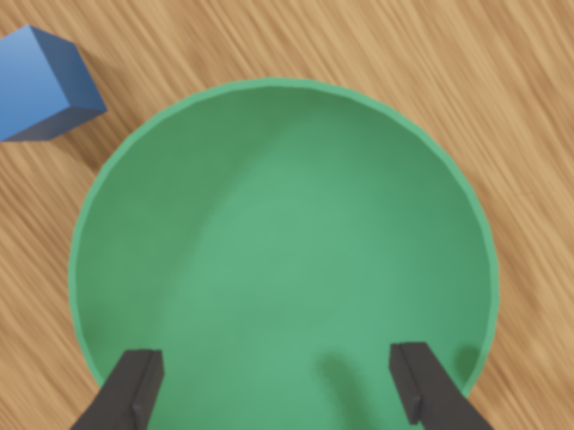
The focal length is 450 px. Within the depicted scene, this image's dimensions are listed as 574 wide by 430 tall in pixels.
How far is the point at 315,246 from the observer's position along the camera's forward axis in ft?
0.72

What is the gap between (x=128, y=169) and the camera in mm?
180

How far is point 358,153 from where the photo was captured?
195 millimetres

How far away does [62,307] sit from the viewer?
23.7cm

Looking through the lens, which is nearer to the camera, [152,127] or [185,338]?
[152,127]

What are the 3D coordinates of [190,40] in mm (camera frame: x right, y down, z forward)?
(-45, -81, 210)

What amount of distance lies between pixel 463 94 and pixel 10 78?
194 mm

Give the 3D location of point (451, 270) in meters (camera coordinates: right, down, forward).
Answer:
(0.069, 0.023, 0.191)

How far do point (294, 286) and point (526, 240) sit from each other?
0.371ft

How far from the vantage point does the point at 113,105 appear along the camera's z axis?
21.8cm

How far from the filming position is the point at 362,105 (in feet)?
0.54

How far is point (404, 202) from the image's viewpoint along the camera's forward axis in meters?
0.20

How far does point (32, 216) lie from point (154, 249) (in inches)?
2.81

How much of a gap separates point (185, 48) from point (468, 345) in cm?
17.9

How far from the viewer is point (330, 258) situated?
8.63 inches

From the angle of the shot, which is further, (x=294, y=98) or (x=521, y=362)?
(x=521, y=362)

